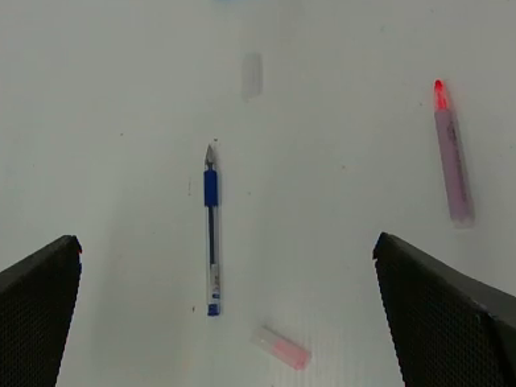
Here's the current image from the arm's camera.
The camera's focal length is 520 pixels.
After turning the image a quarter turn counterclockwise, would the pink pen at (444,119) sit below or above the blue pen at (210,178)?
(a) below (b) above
(b)
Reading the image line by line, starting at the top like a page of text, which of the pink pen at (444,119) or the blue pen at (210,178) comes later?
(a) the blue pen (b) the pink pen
(a)
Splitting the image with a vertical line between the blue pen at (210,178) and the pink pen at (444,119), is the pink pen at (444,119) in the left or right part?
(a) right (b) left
(a)
